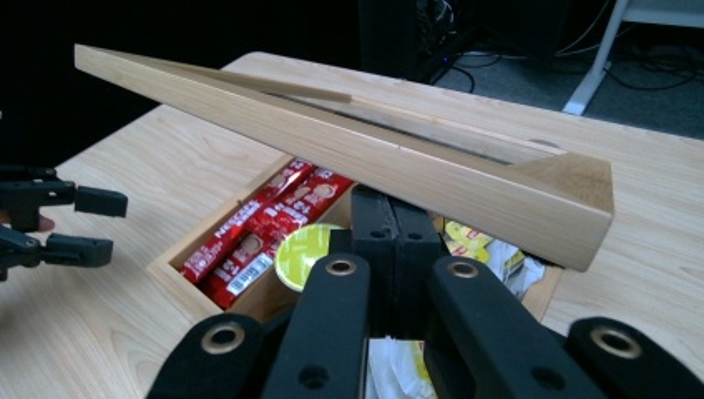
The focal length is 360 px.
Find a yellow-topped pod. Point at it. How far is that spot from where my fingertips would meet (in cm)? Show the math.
Where the fingertips would meet: pixel (379, 227), depth ≈ 11.2 cm
Yellow-topped pod: pixel (303, 250), depth ≈ 22.7 cm
Ahead = object depth - fingertip depth = 22.7 - 11.2 = 11.5 cm
Right of the fingertips ≈ -3.9 cm
Down from the fingertips ≈ 2.3 cm
Distance = sqrt(ahead^2 + right^2 + down^2) = sqrt(11.5^2 + (-3.9)^2 + 2.3^2) = 12.4 cm
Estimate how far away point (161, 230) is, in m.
0.385
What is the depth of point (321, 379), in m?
0.049
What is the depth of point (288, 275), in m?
0.216
